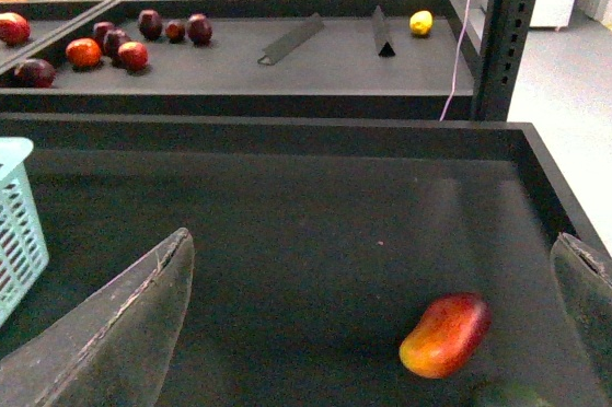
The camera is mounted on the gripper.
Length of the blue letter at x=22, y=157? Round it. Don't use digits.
Not in this picture
